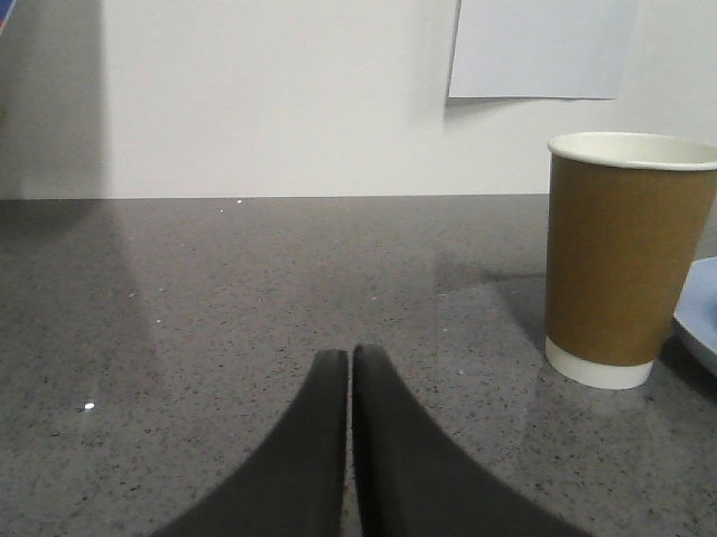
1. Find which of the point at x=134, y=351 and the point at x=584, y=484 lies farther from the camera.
The point at x=134, y=351.
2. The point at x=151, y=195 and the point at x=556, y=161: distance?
Around 492 mm.
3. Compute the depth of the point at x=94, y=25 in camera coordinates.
Around 583 mm.
